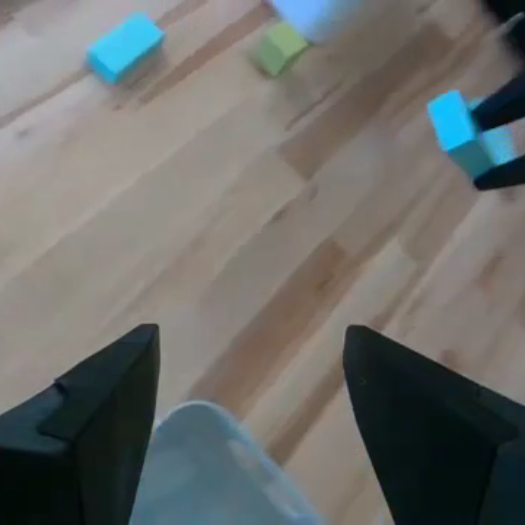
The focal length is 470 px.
The teal block at (x=124, y=45) appears at a camera distance of 0.37 meters.
The physical width of the small yellow-green cube at (x=283, y=44) comes out to 0.04 meters.
The distance between the camera and the small yellow-green cube at (x=283, y=44) comes out to 0.40 meters.
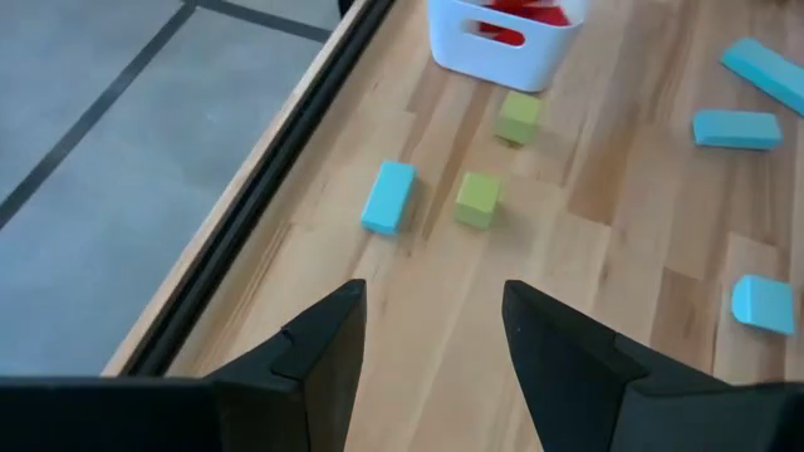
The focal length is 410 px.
The teal block at (x=763, y=309) appears at a camera distance of 0.28 meters.
The physical width of the yellow-green block at (x=479, y=195) comes out to 0.03 meters.
The distance between the camera and the yellow-green block at (x=479, y=195) comes out to 0.31 meters.
